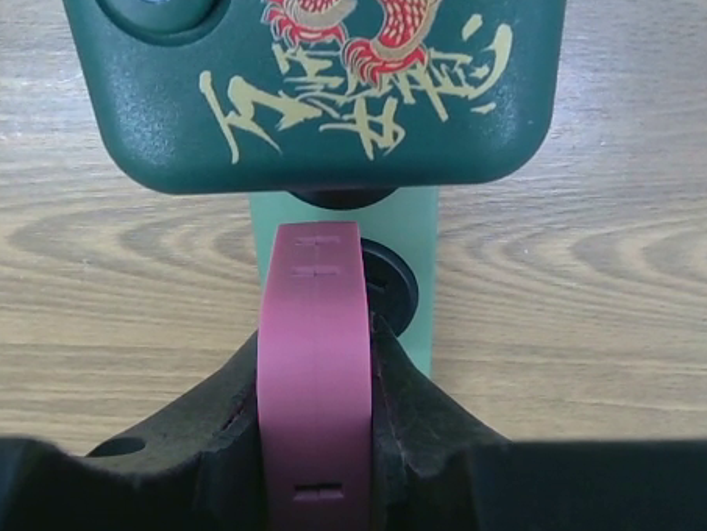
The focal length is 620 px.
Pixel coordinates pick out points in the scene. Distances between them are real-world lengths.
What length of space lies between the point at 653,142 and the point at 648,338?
0.071 metres

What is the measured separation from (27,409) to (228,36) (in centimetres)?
21.8

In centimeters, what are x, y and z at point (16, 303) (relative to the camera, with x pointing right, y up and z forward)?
(-11.3, -1.3, 20.5)

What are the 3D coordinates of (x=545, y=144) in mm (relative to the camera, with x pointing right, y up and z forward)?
(52, 33, 168)

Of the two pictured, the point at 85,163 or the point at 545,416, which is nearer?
the point at 85,163

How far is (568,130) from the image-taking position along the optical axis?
165 millimetres

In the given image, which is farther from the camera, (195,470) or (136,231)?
(136,231)

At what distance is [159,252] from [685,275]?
0.163 m

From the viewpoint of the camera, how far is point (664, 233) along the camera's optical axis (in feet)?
0.598

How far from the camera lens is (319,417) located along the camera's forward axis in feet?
0.300

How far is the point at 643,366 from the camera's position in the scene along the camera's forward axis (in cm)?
21.1

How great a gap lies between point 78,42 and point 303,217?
0.088m

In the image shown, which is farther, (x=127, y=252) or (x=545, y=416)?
(x=545, y=416)

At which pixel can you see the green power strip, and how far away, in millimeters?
(417, 227), 162 millimeters

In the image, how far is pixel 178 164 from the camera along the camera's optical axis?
7.4 centimetres

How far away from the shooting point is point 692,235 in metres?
0.182

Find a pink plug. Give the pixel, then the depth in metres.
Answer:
(314, 339), 0.095 metres

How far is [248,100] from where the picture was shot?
0.069 metres

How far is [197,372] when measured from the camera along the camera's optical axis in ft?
0.721
